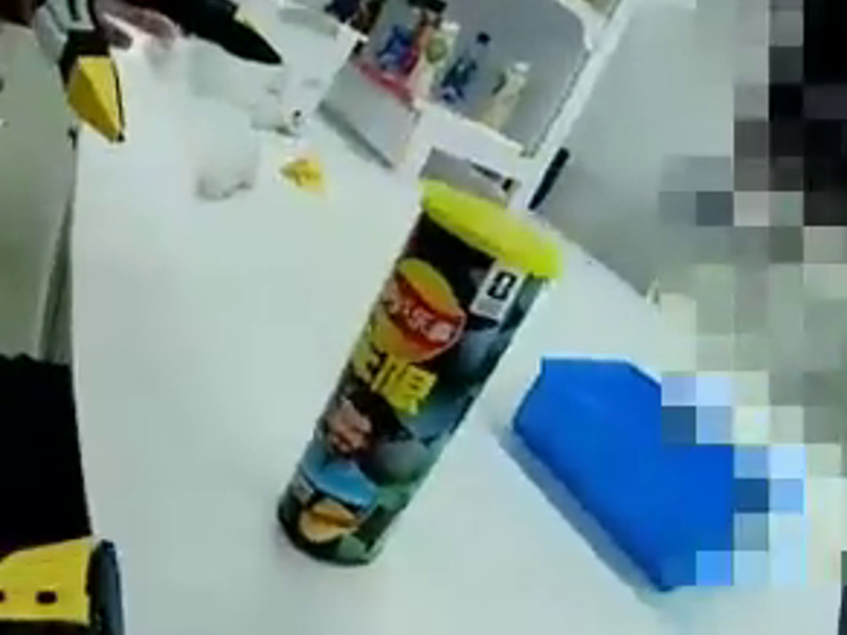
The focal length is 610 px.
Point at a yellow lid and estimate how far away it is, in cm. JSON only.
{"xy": [474, 218], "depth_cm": 26.3}
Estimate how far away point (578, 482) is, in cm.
49.7
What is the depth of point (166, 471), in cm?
30.0
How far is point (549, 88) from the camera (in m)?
1.448
